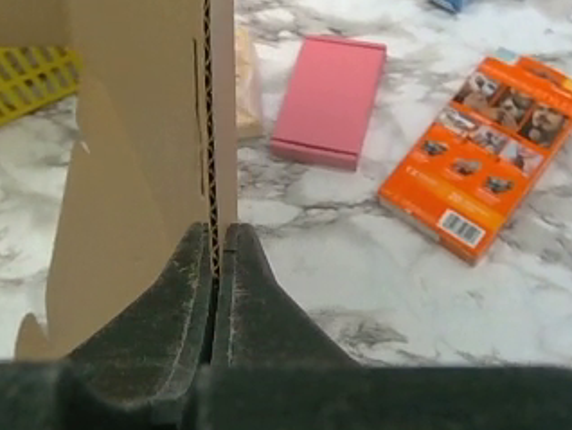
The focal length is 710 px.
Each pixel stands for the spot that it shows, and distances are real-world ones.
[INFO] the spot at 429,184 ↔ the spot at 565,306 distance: 14.3 cm
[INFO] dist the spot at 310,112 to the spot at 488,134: 15.9 cm
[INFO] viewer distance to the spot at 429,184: 60.9 cm
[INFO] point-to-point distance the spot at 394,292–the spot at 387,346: 4.5 cm
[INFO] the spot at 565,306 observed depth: 57.6 cm
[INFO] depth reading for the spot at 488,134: 62.0 cm
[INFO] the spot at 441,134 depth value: 62.7 cm
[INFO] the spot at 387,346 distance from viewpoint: 58.2 cm
